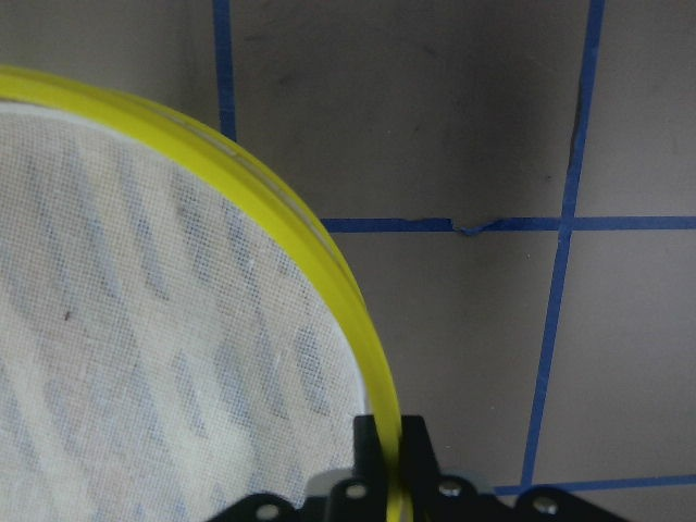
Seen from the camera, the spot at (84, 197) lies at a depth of 150 millimetres.
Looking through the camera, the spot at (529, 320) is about 387 millimetres away.
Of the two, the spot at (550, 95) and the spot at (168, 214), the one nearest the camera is the spot at (168, 214).
